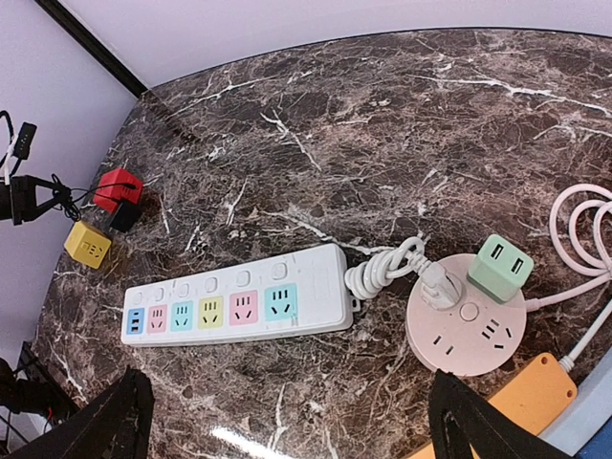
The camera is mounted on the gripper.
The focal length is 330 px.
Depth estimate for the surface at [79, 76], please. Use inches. 24.8 in.
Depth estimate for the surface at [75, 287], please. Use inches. 20.5 in.
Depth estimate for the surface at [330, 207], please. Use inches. 14.2 in.
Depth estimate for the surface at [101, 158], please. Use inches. 28.6 in.
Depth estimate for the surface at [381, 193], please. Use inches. 13.4 in.
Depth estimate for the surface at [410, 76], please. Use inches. 15.5 in.
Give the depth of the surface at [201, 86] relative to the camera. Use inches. Looks like 24.2 in.
